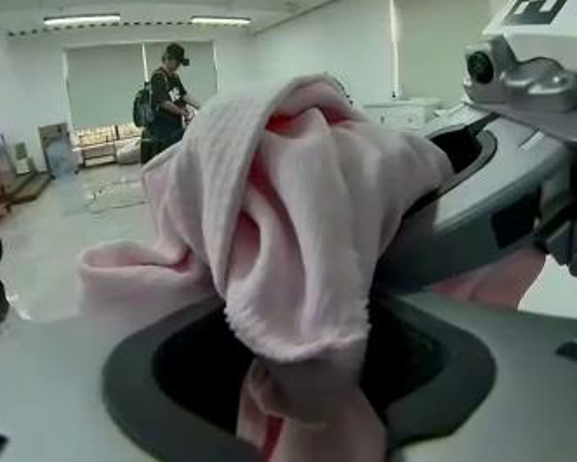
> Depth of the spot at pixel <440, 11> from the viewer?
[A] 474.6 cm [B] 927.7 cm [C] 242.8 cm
[C]
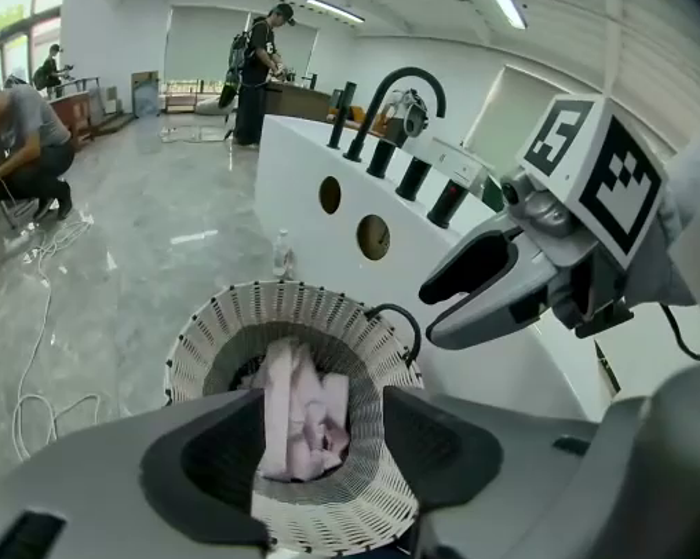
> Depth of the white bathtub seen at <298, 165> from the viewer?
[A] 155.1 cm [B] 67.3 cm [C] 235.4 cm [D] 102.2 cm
[B]
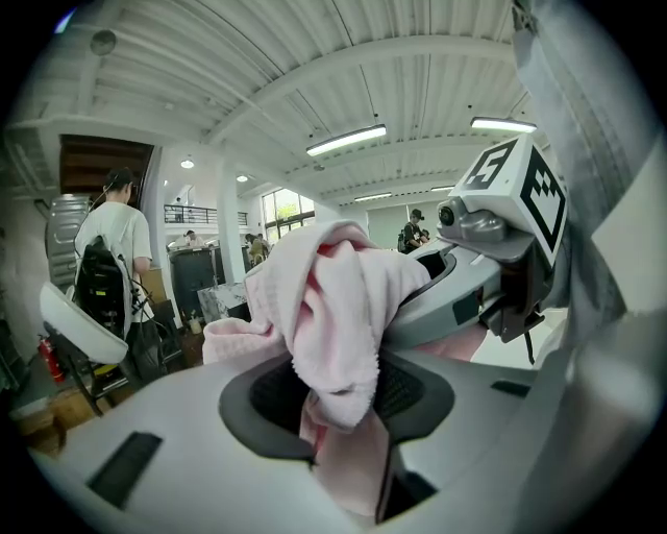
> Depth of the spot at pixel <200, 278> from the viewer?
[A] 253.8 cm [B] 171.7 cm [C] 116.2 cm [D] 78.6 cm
[B]
